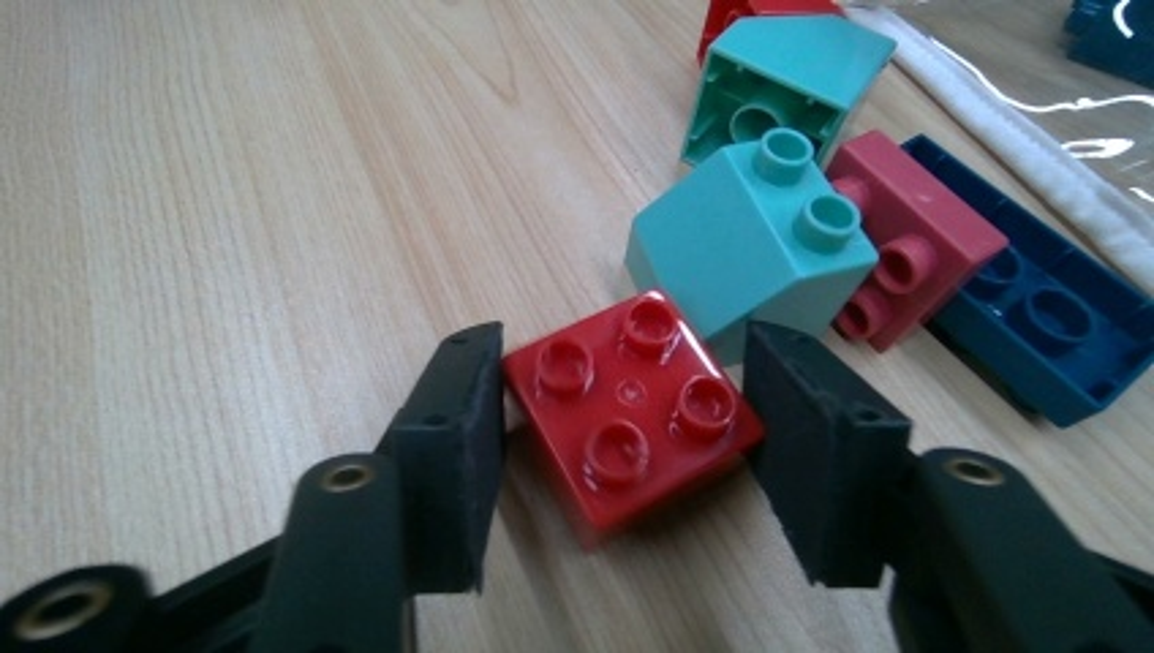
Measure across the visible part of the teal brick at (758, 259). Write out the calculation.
Real span ~ 4.0 cm
Opposite edges: (689, 172), (819, 334)
Apparent span = sqrt((819 - 689)**2 + (334 - 172)**2) = 208 px
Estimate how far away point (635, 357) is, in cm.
9.7
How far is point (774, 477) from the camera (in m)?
0.081
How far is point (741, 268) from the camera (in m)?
0.103
